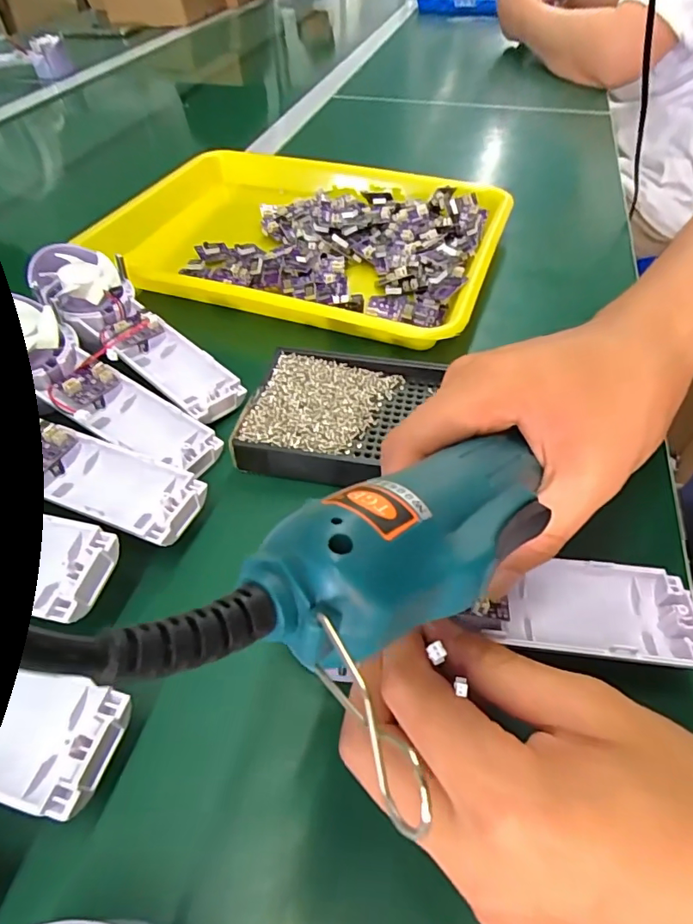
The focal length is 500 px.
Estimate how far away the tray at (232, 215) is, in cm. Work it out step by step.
Endpoints: (73, 239), (474, 312)
Actual size: about 37.3 cm
Size in pixels = sqrt((474 - 73)^2 + (312 - 239)^2) = 408 px
Distance from the camera = focal length * actual size / size in pixels = 500 * 37.3 / 408 = 45.7 cm
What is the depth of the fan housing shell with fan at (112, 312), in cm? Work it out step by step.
Endpoints: (43, 248), (220, 420)
Actual size: about 16.5 cm
Size in pixels = sqrt((220 - 43)^2 + (420 - 248)^2) = 247 px
Distance from the camera = focal length * actual size / size in pixels = 500 * 16.5 / 247 = 33.4 cm
